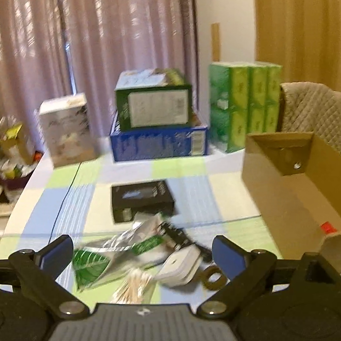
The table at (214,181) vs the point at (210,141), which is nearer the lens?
Should be the table at (214,181).

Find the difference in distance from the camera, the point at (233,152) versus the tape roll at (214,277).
Just about 0.360 meters.

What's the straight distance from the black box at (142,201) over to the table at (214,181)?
0.213 meters or so.

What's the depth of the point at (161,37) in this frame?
Roughly 1.398 meters from the viewpoint.

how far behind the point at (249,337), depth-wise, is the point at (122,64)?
Just about 1.450 meters.

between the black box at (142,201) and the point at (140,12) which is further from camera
I think the point at (140,12).

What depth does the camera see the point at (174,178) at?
0.627 meters, roughly.

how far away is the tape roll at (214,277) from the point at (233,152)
0.445 meters or so.

